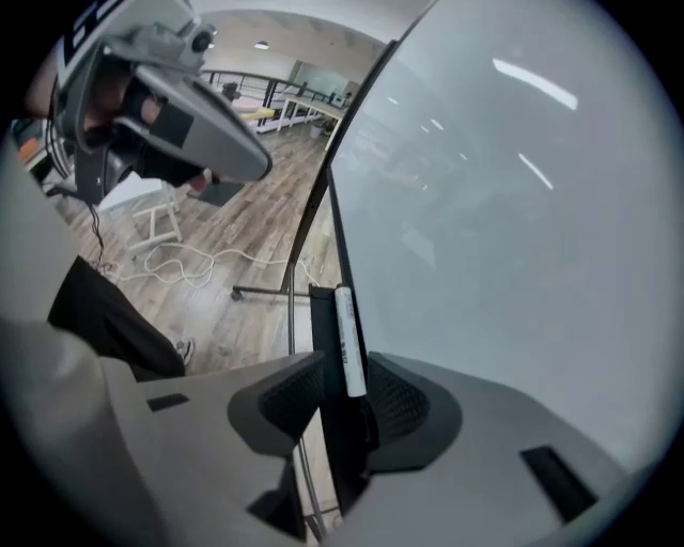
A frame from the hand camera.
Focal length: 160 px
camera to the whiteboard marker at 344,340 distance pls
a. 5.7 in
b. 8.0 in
a
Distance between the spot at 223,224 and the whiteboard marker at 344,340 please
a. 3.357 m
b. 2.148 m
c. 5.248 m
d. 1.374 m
d
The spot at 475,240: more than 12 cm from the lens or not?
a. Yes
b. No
b
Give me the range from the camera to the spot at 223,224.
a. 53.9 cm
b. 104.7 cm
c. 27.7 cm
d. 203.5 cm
b
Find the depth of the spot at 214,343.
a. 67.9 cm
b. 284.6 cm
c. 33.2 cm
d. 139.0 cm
a
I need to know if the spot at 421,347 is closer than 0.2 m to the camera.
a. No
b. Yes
b
